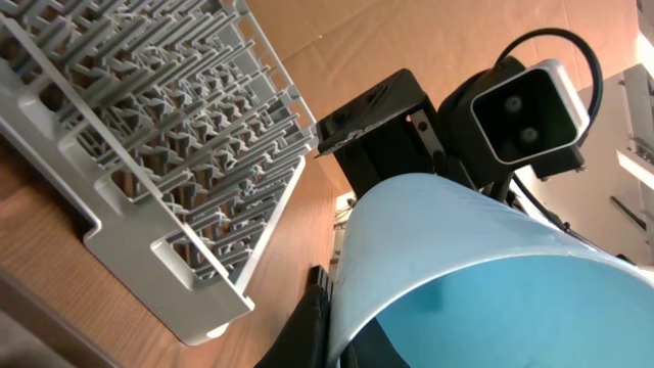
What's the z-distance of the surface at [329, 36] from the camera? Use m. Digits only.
0.751
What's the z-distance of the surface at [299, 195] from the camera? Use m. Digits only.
0.760
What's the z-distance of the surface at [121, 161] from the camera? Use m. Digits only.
0.269
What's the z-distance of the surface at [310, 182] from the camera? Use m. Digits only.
0.841
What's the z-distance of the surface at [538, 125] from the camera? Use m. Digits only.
0.170
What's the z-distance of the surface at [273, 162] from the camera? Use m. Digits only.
0.605
